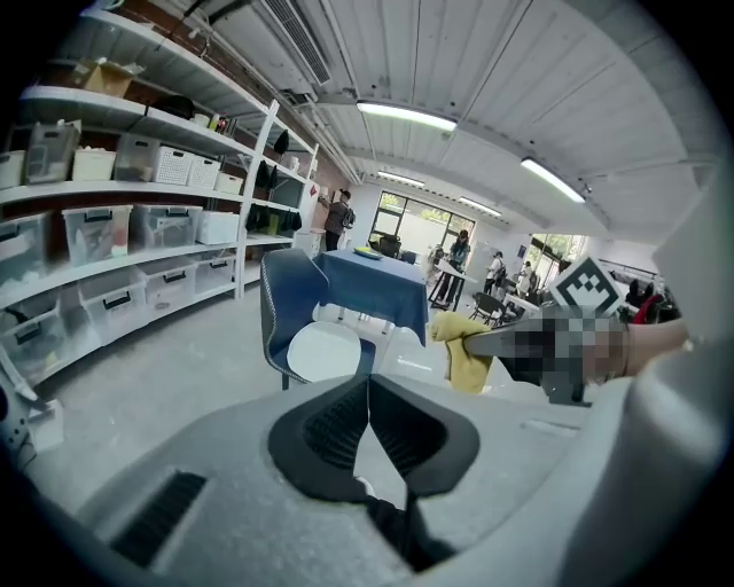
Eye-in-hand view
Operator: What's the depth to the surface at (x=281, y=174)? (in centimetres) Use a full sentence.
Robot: Looking through the camera, the surface at (x=281, y=174) is about 182.4cm away.
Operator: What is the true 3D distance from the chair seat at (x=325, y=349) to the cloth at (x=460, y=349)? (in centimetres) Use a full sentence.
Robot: The 3D distance between the chair seat at (x=325, y=349) and the cloth at (x=460, y=349) comes to 60.9cm.
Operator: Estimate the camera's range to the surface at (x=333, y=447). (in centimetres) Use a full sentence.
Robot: Along the camera's viewing axis, the surface at (x=333, y=447) is 6.8cm out.
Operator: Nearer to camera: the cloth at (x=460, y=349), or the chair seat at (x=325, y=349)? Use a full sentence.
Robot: For the cloth at (x=460, y=349) versus the chair seat at (x=325, y=349), closer to the camera is the cloth.
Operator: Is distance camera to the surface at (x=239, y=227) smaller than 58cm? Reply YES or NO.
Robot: NO
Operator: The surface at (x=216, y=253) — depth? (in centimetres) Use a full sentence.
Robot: The depth of the surface at (x=216, y=253) is 119.6cm.
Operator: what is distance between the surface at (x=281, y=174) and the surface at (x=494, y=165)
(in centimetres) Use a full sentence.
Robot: A straight line from the surface at (x=281, y=174) to the surface at (x=494, y=165) would be 358.5cm long.
